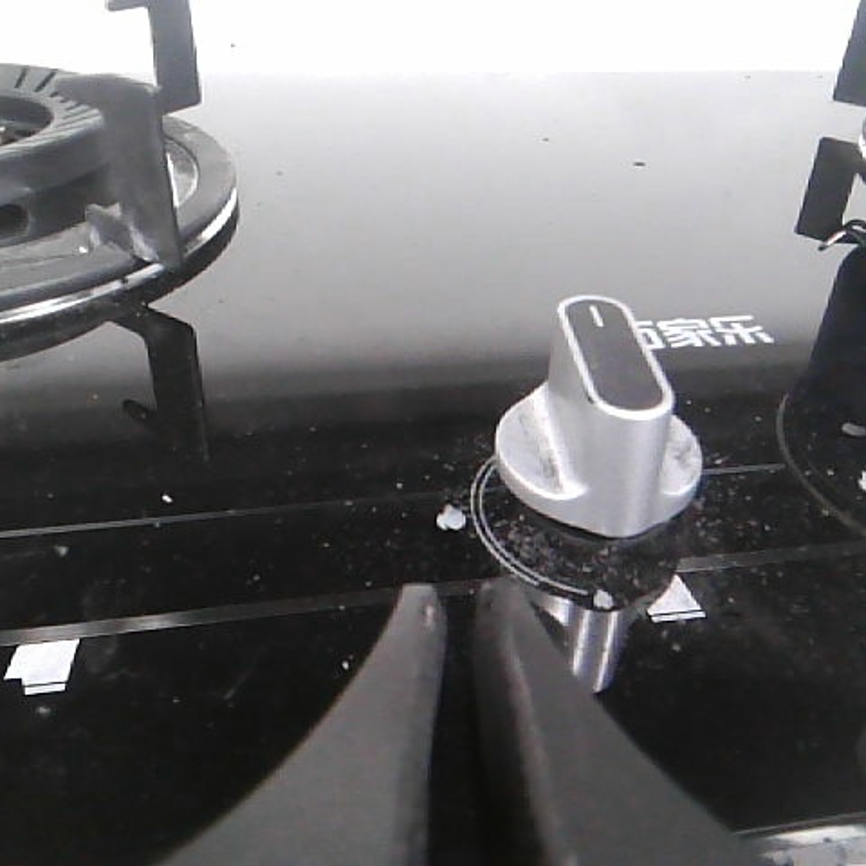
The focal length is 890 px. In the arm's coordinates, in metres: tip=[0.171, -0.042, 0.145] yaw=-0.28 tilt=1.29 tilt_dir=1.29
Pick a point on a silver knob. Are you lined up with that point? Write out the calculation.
Silver knob: pixel (598, 435)
Where the gripper would land if lowered vertically: (451, 802)
Error right in the image ~ 0.025 m
Error up in the image ~ 0.051 m
Image right, in the arm's axes = (cos(yaw), sin(yaw)) = (cos(-0.28), sin(-0.28)) = (0.961, -0.276)
Image up, in the arm's axes = (-sin(yaw), cos(yaw)) = (0.276, 0.961)
Move = error right * image right + error up * image up = 0.025 * (0.961, -0.276) + 0.051 * (0.276, 0.961) = (0.038, 0.042) m
Target = tip + move = (0.171, -0.042) + (0.038, 0.042) = (0.209, 0.000) m
Length of the move = sqrt(0.038**2 + 0.042**2) = 0.057 m
Lined up (within 0.02 m)? 0.057 >= 0.02, so no
